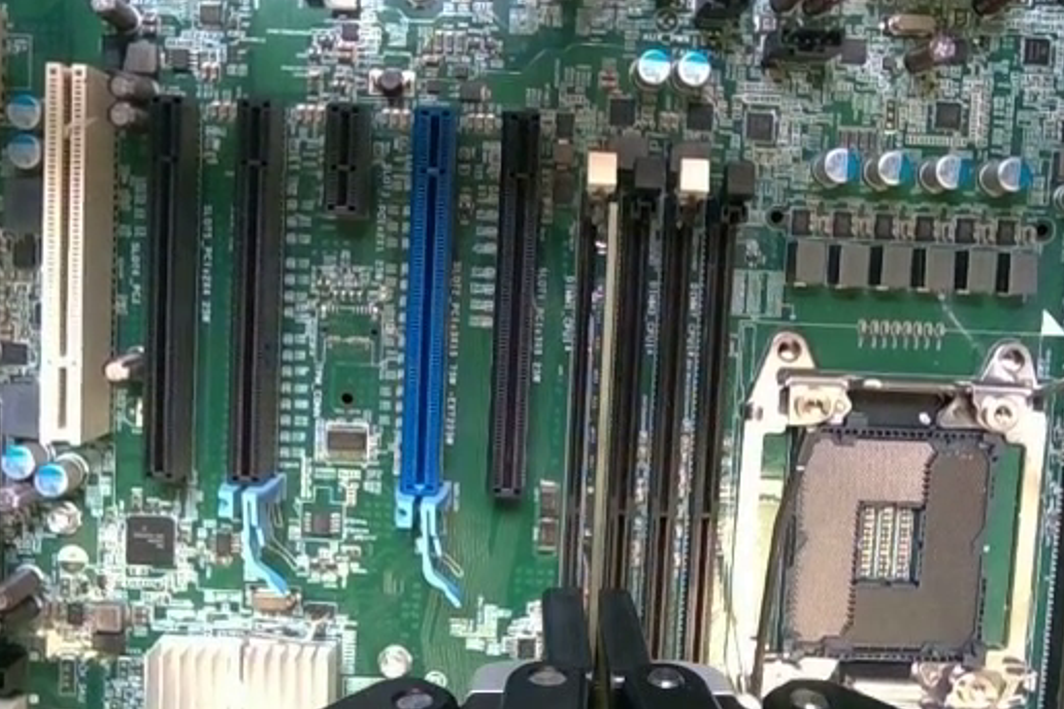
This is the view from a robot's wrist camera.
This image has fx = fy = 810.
the processor socket at (887, 538) width (real) - 4.9 cm
